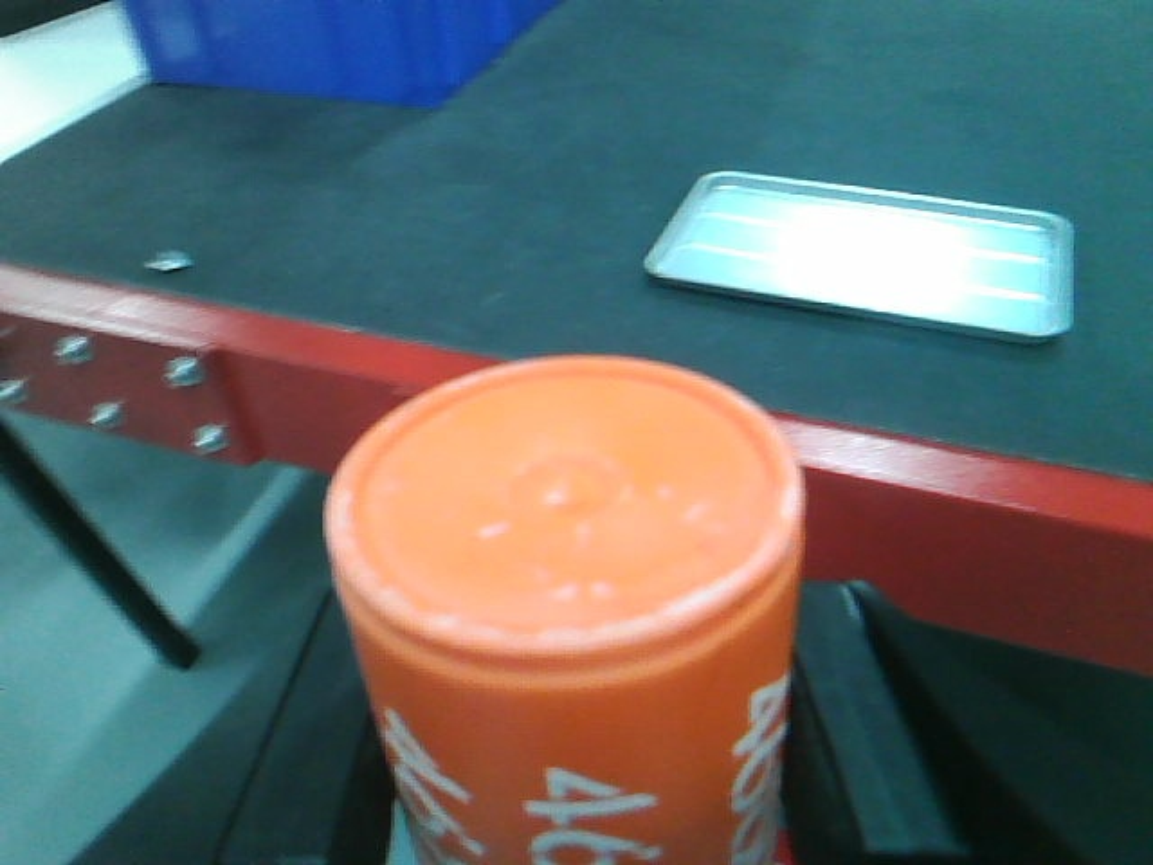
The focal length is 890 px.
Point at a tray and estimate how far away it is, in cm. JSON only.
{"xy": [865, 253], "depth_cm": 54.2}
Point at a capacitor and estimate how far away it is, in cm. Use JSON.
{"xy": [568, 543], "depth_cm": 7.8}
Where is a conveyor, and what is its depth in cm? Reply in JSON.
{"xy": [453, 200], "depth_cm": 63.9}
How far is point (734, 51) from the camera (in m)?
0.811
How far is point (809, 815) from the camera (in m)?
0.085
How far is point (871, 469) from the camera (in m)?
0.407
